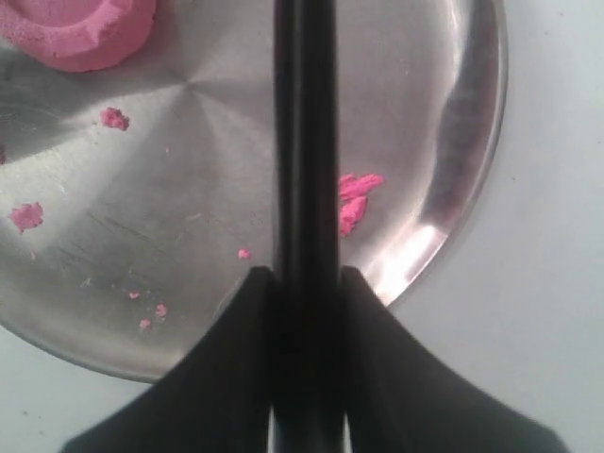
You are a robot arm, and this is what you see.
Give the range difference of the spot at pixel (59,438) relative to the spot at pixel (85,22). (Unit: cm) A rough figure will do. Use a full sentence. The depth gap between the spot at pixel (85,22) and the farther spot at pixel (59,438) is 5 centimeters.
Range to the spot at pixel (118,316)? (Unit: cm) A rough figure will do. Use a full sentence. The spot at pixel (118,316) has a depth from the camera of 21 centimeters.
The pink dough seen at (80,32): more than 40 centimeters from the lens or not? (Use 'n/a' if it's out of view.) No.
